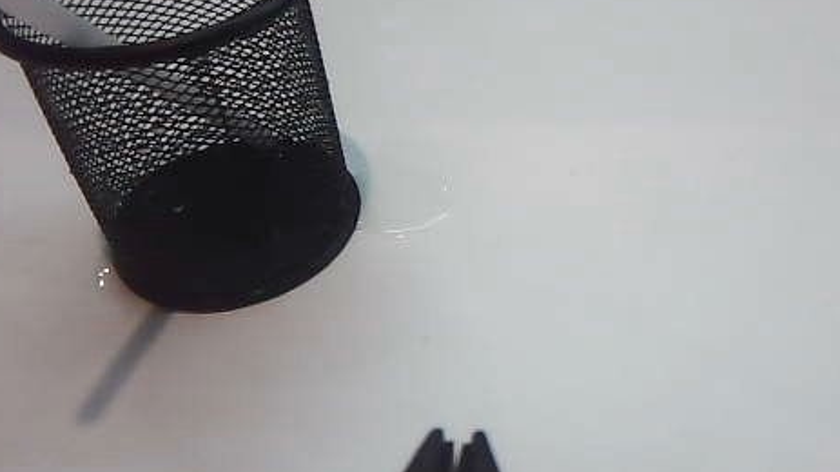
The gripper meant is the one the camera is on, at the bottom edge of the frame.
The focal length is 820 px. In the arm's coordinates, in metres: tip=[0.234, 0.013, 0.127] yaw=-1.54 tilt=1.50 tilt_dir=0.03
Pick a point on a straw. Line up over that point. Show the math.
Straw: pixel (19, 0)
Where the gripper would land: below the image
Gap right in the image ≈ -0.124 m
Gap up in the image ≈ 0.133 m
Image right, in the arm's axes = (cos(yaw), sin(yaw)) = (cos(-1.54), sin(-1.54)) = (0.031, -1.000)
Image up, in the arm's axes = (-sin(yaw), cos(yaw)) = (1.000, 0.031)
Move = gap right × image right + gap up × image up = -0.124 × (0.031, -1.000) + 0.133 × (1.000, 0.031) = (0.129, 0.128) m
Goal = tip + move = (0.234, 0.013) + (0.129, 0.128) = (0.363, 0.141) m
Length of the move = √(0.129² + 0.128²) = 0.182 m
Lined up to begin with (within 0.02 m)? 0.182 ≥ 0.02, so no
